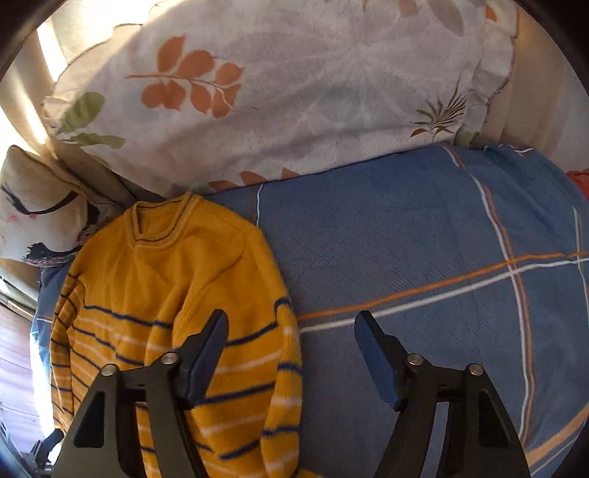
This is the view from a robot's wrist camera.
Question: Looking at this photo, is the sweater at (x=191, y=287) farther from the camera than pixel (x=260, y=192)? (yes/no)
Answer: no

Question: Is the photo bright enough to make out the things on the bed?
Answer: Yes, the scene is lit well enough to see the things on the bed clearly.

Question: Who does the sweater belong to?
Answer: Can't tell from the photo.

Question: What's the depth of the leaf-print pillow at (x=276, y=92) in this frame?
Answer: about 13.6 centimetres

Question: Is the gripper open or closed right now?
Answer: The gripper is open, with a clear gap between its two fingers.

Question: Camera distance of the blue plaid bed cover at (x=423, y=257)?
Answer: about 15.6 centimetres

